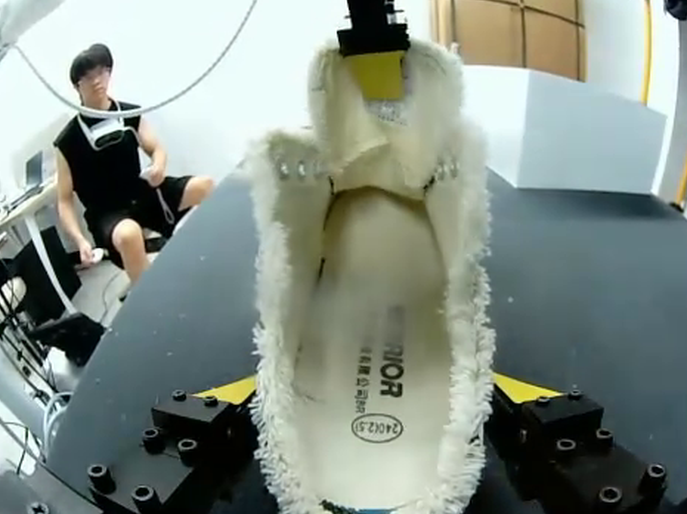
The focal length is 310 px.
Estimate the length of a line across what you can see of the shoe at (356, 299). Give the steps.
Physical span ~ 8.0 cm
Endpoints: (257, 303), (487, 296)
Span in pixels = sqrt((487 - 257)**2 + (303 - 296)**2) = 230 px
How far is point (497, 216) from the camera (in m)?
0.276
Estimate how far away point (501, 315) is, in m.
0.173
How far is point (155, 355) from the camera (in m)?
0.147
